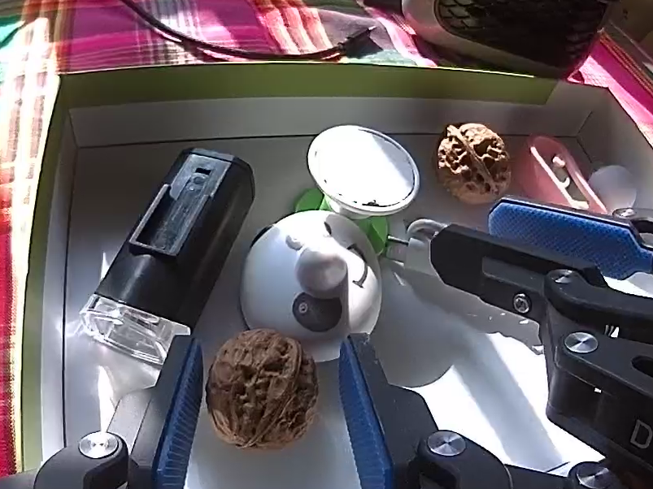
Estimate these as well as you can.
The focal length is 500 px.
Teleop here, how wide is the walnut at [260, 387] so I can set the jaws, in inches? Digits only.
1
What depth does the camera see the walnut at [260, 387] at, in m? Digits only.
0.11
